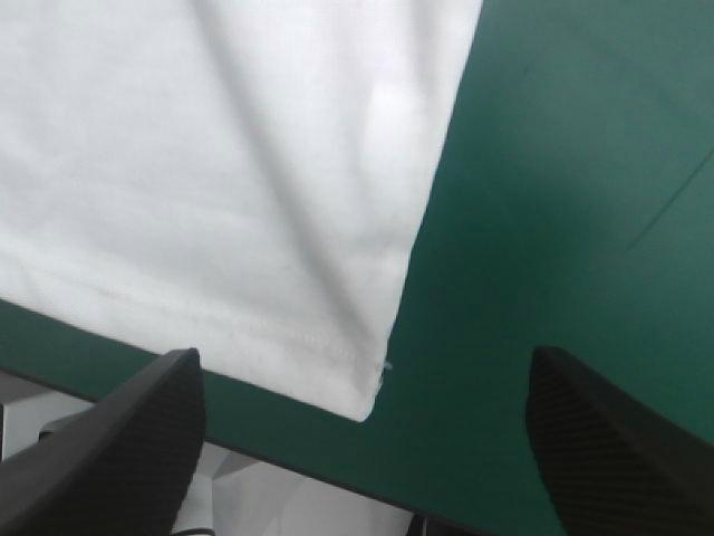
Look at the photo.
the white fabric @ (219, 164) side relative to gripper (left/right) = left
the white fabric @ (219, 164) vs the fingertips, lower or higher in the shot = higher
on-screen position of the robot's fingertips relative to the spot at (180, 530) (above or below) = above
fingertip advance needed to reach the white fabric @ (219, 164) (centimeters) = 6.5
